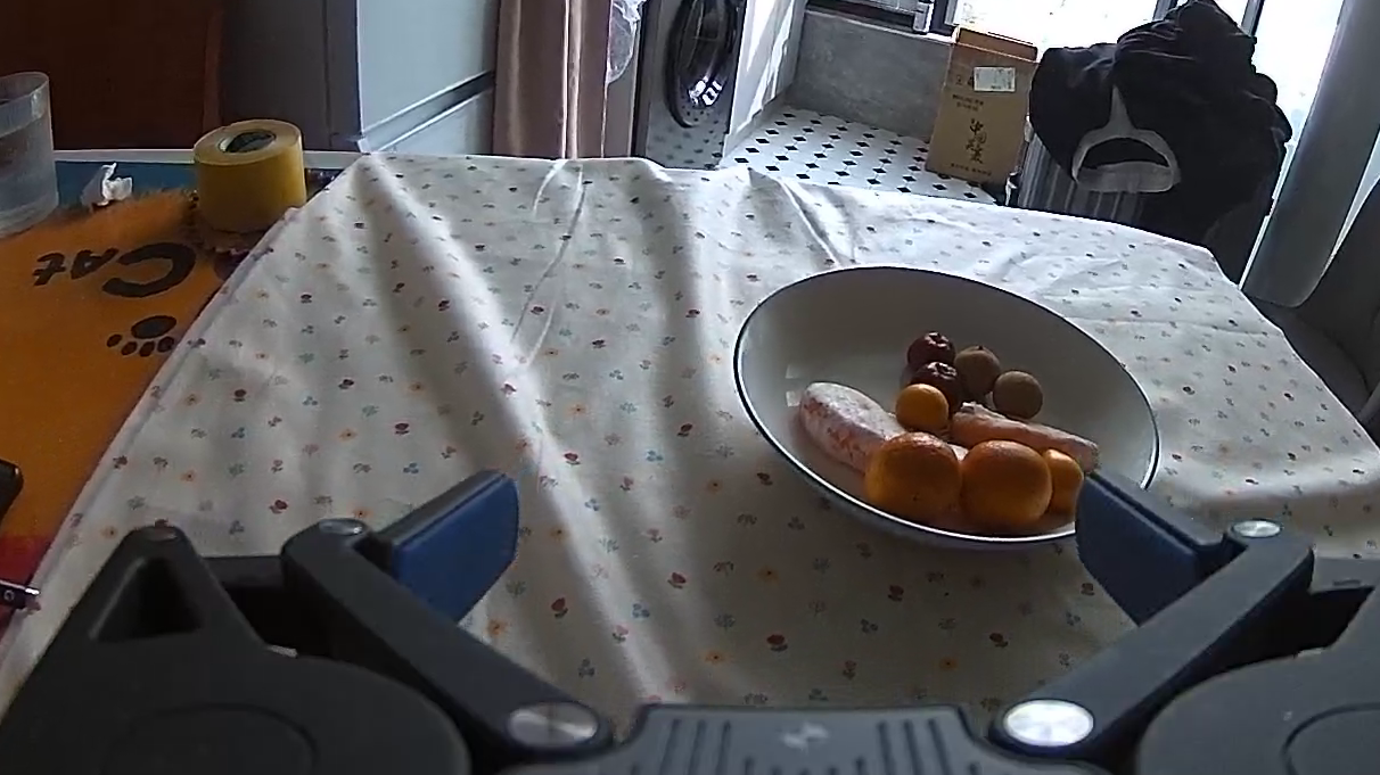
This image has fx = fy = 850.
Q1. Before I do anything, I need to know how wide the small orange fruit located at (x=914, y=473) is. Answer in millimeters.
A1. roughly 38 mm

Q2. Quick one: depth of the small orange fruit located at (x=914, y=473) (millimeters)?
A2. Estimated at 326 mm.

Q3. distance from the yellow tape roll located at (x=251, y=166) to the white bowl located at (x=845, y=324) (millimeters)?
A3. approx 382 mm

